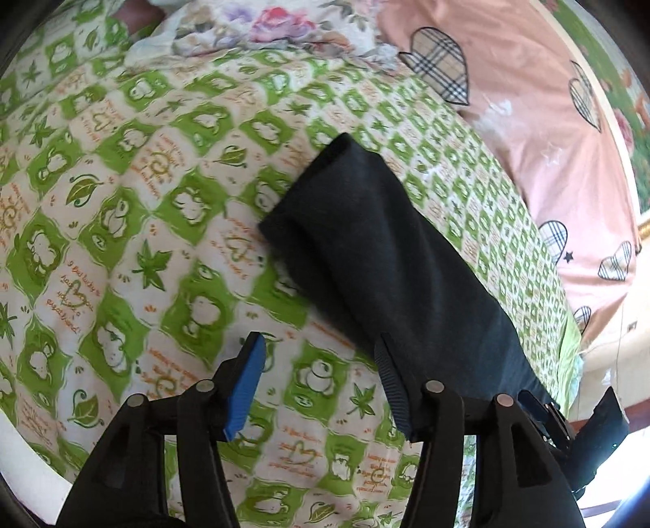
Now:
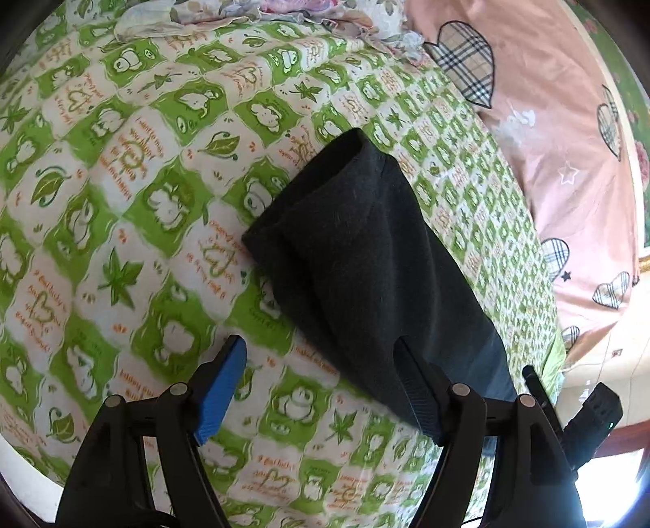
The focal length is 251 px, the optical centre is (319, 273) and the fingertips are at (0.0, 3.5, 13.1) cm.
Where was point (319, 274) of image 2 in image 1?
[325, 253]
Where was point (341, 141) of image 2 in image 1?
[332, 146]
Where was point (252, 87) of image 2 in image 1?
[252, 108]
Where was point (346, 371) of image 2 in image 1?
[362, 344]
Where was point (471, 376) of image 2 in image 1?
[484, 353]
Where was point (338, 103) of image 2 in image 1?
[326, 117]
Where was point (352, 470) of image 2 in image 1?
[378, 448]
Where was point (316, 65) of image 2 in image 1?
[303, 85]
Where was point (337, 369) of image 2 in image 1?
[353, 343]
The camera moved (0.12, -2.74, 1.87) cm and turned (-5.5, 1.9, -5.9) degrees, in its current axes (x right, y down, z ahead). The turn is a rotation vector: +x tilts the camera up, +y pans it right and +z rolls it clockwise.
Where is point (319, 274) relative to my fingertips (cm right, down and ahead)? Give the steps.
Same point in image 1: (325, 253)
Lens distortion: small
With the camera's turn undone = (325, 253) rotated by (5.5, -1.9, 5.9) degrees = (320, 229)
Parallax in y = 229 - 274 = -45 px
Pixels from centre = 229 - 273 = -44 px
Depth = (focal length * move down - pixels from centre * move ahead) / parallax = (251 * (-2.74) - (-44) * 1.87) / (-45) = (-687.74 - (-82.28)) / (-45) = -605.46 / (-45) = 13.5 cm
Right of the camera = (x - centre x) * depth / focal length = (319 - 319) * 13.5 / 251 = 0.0 cm
Down from the camera = (y - centre y) * depth / focal length = (274 - 273) * 13.5 / 251 = 0.1 cm
Offset = (right, down, depth) - fingertips = (0.0, 0.1, 13.5) - (0.0, 3.5, 13.1) = (0.0, -3.4, 0.4) cm
Between the fingers? no
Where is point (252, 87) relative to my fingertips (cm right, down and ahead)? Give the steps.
Same point in image 1: (252, 108)
Lens distortion: too large to triangulate
Depth ~ 13.6 cm
Right of the camera ~ -4.7 cm
Down from the camera ~ -13.0 cm
Offset = (right, down, depth) - fingertips = (-4.7, -13.0, 13.6) - (0.0, 3.5, 13.1) = (-4.7, -16.5, 0.5) cm
Between the fingers? no
